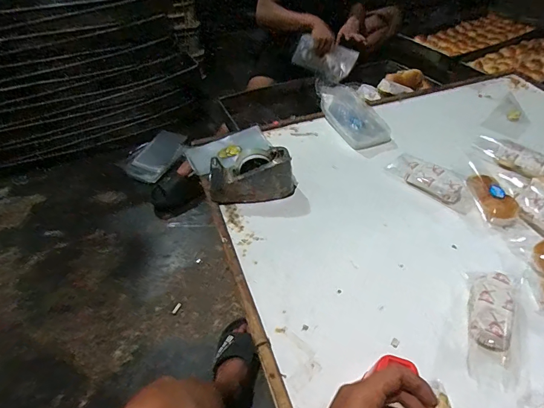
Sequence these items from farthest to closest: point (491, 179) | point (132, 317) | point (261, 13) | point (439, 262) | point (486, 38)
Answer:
point (486, 38) → point (261, 13) → point (132, 317) → point (491, 179) → point (439, 262)

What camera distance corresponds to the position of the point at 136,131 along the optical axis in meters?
1.421

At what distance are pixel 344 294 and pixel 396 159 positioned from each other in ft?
1.472

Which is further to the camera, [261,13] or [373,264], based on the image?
[261,13]

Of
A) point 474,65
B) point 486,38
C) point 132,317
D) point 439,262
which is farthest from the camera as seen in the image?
point 486,38

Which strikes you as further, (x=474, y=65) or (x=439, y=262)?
(x=474, y=65)

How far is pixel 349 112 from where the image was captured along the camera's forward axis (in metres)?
1.023

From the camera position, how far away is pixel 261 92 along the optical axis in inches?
58.69

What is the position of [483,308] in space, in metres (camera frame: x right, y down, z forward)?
(0.372, 0.184, 0.617)

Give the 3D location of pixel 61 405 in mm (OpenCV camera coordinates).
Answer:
(-494, 474, 827)

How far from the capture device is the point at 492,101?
1180mm

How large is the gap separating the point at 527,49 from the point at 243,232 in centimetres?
185.0

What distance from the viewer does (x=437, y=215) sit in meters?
0.823

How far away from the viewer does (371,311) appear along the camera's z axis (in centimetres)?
66.6

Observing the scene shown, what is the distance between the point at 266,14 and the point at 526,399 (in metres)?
1.385

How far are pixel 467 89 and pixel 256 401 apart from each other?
1.233m

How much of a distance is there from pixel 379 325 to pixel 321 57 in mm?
1088

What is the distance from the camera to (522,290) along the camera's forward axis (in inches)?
27.01

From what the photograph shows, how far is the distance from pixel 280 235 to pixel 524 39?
1.930 m

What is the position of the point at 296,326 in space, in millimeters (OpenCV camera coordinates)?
(46, 229, 658)

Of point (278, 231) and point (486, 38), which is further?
point (486, 38)

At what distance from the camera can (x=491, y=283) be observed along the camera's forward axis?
2.125ft

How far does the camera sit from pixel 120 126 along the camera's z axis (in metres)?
1.399
